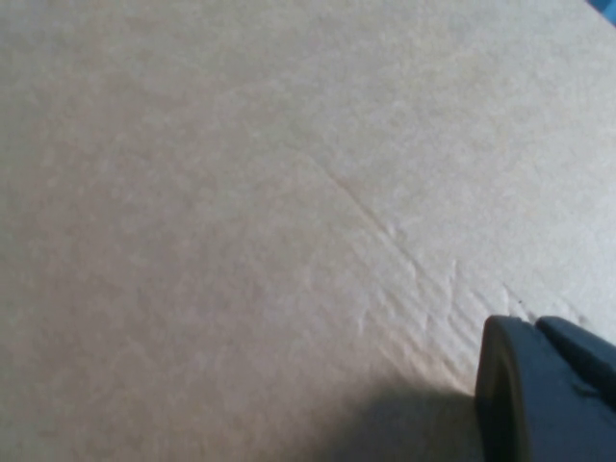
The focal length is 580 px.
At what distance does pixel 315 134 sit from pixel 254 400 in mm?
71

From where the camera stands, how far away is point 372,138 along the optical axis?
0.154 meters

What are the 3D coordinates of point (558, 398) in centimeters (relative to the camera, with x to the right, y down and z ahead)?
(3.3, 2.1, 7.7)

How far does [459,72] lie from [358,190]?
0.064 m

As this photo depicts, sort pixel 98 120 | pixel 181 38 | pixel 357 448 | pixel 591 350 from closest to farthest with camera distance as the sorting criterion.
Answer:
pixel 591 350 → pixel 357 448 → pixel 98 120 → pixel 181 38

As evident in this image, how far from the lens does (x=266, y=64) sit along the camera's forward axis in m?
0.156

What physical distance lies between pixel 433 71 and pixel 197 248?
9.8 cm

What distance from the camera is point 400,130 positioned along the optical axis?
15.9cm

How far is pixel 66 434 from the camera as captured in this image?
96mm

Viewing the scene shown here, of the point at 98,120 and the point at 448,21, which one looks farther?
the point at 448,21

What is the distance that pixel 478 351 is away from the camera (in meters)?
0.129

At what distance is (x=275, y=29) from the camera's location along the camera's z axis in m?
0.165

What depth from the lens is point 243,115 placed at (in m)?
0.144

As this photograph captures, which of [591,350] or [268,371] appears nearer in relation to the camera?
[591,350]

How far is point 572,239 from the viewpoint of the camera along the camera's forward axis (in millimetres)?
157

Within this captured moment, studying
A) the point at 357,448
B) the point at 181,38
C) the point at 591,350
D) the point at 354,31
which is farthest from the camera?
the point at 354,31

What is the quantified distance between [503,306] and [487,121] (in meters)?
0.061

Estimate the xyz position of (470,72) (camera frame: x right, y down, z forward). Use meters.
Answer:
(0.052, -0.051, 0.183)

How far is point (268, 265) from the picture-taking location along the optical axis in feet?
0.408

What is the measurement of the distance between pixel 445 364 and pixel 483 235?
1.54 inches

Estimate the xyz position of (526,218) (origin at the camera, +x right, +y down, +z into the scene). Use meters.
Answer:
(0.059, -0.005, 0.156)

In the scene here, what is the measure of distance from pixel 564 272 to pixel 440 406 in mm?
55
